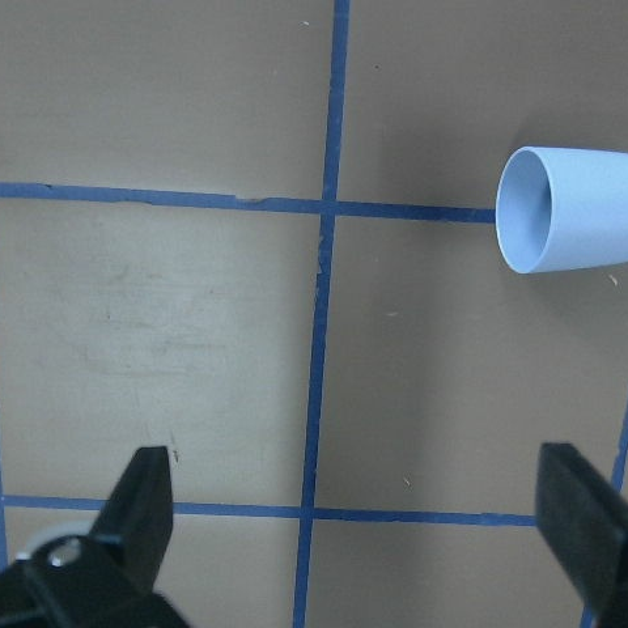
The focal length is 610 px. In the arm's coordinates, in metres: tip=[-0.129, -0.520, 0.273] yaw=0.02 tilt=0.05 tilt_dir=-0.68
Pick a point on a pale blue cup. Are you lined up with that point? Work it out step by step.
Pale blue cup: at (576, 208)
Spot straight below the gripper: (319, 273)
Error right in the picture ≈ 0.145 m
Error up in the picture ≈ 0.048 m
Picture right, in the arm's axes = (cos(yaw), sin(yaw)) = (cos(0.02), sin(0.02)) = (1.000, 0.020)
Picture up, in the arm's axes = (-sin(yaw), cos(yaw)) = (-0.020, 1.000)
Move = error right × picture right + error up × picture up = 0.145 × (1.000, 0.020) + 0.048 × (-0.020, 1.000) = (0.144, 0.051) m
Target = tip + move = (-0.129, -0.520) + (0.144, 0.051) = (0.015, -0.469) m
Length of the move = √(0.144² + 0.051²) = 0.153 m
Lined up (within 0.02 m)? 0.153 ≥ 0.02, so no
